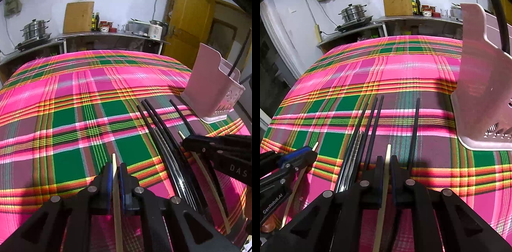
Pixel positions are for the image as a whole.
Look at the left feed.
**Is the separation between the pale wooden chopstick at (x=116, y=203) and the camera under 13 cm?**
Yes.

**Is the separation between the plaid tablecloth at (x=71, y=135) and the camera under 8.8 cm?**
No.

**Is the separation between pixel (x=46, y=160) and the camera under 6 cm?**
No.

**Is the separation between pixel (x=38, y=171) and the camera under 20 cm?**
Yes.

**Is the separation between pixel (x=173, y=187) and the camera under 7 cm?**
No.

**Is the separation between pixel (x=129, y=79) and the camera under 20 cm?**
No.

